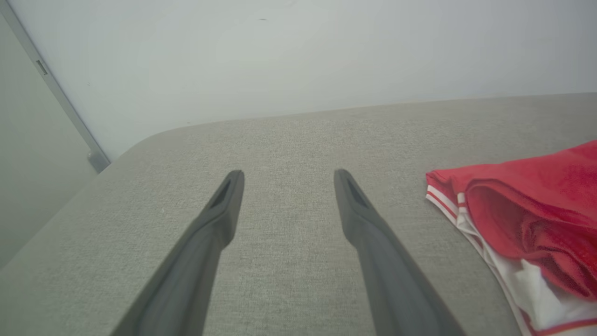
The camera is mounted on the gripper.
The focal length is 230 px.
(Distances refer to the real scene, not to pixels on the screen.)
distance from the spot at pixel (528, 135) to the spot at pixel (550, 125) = 55 millimetres
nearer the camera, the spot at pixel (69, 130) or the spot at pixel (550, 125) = the spot at pixel (550, 125)
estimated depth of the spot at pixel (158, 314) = 52 millimetres
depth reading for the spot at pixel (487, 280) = 159 millimetres
